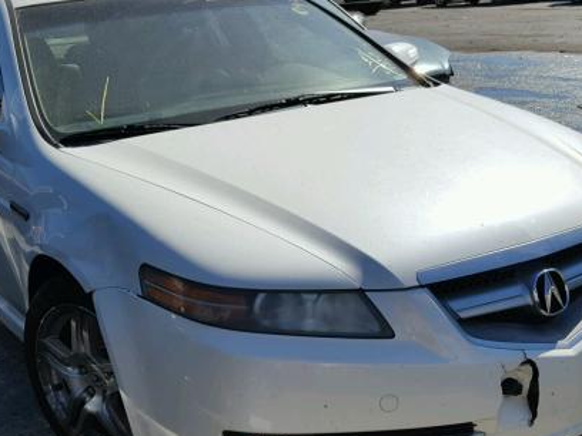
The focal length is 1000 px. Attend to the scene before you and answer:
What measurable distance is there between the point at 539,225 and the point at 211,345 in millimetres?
990

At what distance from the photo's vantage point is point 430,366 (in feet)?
8.30

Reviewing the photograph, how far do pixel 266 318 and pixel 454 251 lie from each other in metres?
0.53

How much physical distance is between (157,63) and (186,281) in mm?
1465

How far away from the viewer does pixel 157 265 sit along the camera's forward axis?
272cm

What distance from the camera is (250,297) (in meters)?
2.60

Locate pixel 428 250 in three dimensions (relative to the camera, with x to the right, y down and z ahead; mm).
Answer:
(366, 86, 2658)

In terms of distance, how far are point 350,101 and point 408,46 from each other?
3.28ft

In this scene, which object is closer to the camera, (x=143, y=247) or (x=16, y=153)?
(x=143, y=247)

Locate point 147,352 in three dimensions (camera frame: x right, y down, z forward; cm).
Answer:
(-39, 37, 271)

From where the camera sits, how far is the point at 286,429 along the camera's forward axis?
2.58m

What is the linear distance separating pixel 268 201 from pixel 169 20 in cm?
145

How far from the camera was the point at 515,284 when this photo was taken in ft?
8.91

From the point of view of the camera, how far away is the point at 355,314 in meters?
2.59

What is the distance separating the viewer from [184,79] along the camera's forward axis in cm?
387

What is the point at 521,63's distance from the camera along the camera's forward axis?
12322 millimetres

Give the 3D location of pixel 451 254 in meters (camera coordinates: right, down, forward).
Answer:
(0.43, 0.10, 2.66)

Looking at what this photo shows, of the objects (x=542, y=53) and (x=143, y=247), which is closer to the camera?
(x=143, y=247)

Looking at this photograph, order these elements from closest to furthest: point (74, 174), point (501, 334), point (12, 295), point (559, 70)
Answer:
point (501, 334)
point (74, 174)
point (12, 295)
point (559, 70)

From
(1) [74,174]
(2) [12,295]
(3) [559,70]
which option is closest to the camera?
(1) [74,174]

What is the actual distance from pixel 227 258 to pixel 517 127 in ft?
4.67

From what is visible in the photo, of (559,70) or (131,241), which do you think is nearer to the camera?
(131,241)

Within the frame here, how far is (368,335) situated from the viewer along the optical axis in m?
2.56
